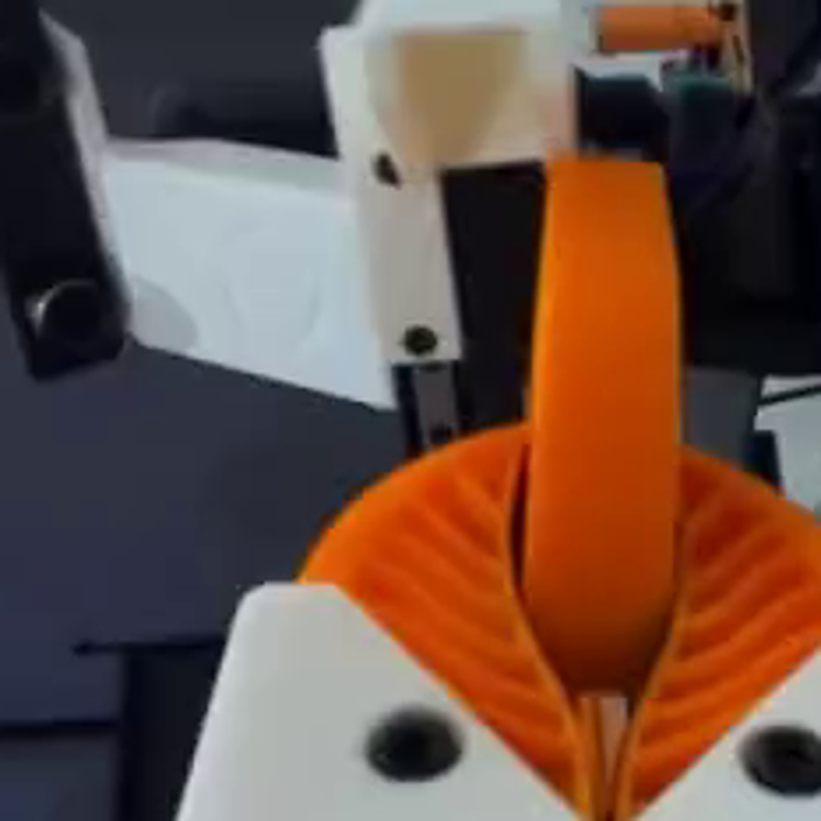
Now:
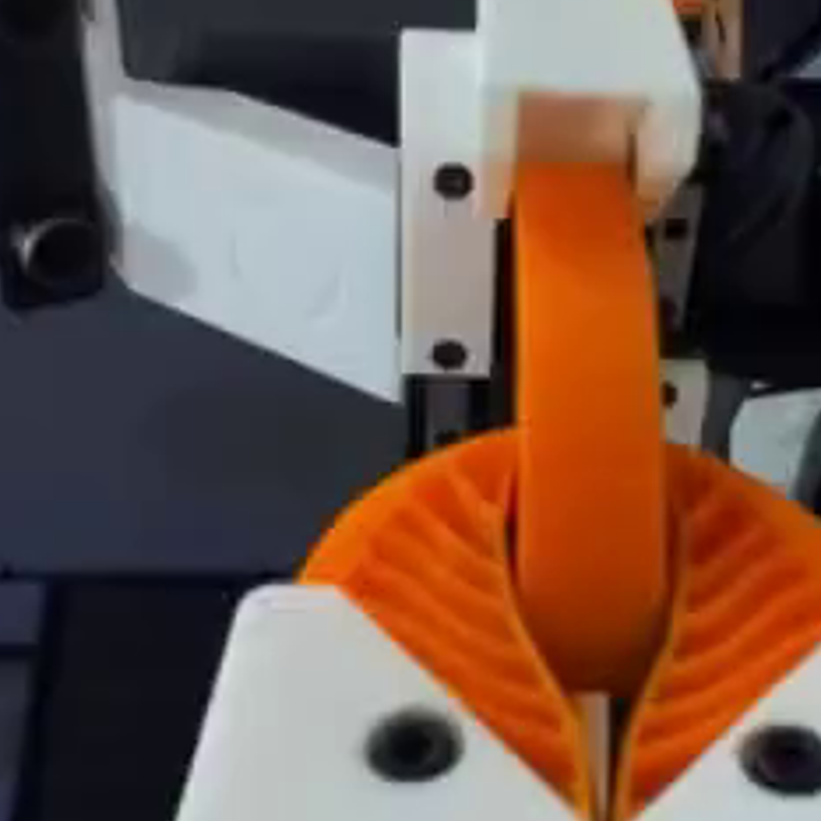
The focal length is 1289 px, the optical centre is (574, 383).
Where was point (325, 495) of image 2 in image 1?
hidden
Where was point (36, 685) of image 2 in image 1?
[123, 759]
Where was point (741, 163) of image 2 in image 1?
[714, 161]
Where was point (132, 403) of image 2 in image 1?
[194, 472]
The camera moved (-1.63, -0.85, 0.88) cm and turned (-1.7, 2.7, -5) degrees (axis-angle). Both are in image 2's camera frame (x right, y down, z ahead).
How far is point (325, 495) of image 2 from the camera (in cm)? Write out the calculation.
Same point in image 1: hidden, so can't triangulate
Depth by eye ≈ 191.7 cm
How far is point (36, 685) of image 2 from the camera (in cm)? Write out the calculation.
Same point in image 1: (123, 759)
Lens distortion: small
Corrected for the turn = (123, 759) rotated by (1.7, -2.7, 5) degrees = (28, 681)
Parallax in x = 28 - 36 = -8 px, too small to triangulate
Depth by eye ≈ 151.8 cm
